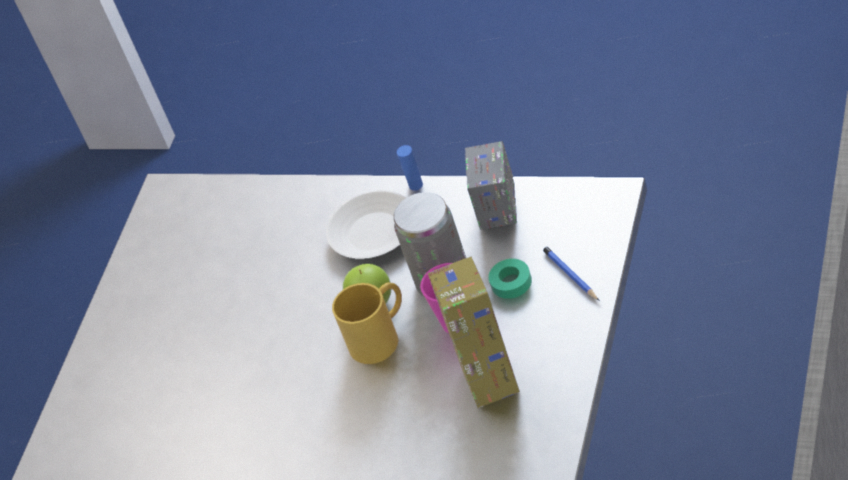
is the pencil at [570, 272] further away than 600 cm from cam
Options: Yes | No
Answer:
No
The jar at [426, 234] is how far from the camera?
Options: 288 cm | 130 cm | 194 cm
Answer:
288 cm
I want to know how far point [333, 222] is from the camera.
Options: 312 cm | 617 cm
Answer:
312 cm
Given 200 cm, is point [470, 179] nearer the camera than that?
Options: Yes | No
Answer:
No
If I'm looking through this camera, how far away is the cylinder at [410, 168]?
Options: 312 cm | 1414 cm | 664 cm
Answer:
312 cm
